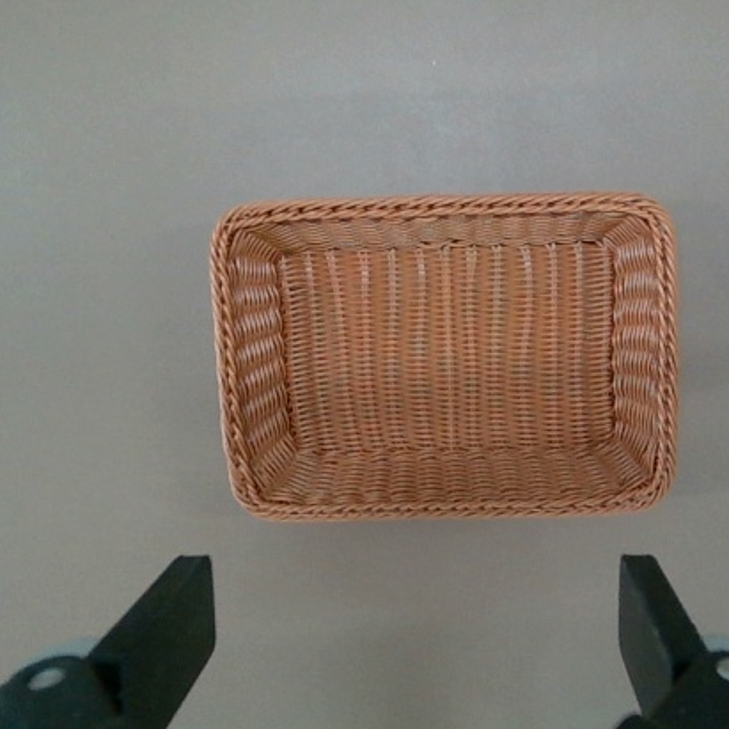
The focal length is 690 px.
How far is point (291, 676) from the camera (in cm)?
61.5
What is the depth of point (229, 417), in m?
0.515
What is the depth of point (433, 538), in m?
0.597
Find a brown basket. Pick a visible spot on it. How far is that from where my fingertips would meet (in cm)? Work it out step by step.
Where the fingertips would meet: at (418, 570), depth ≈ 16.4 cm
Brown basket: at (430, 355), depth ≈ 57.2 cm
Forward = object depth - fingertip depth = 57.2 - 16.4 = 40.8 cm
Right of the fingertips ≈ -1.6 cm
Down from the fingertips ≈ -2.5 cm
Straight-line distance = √(forward² + right² + down²) = √(40.8² + (-1.6)² + (-2.5)²) = 40.9 cm
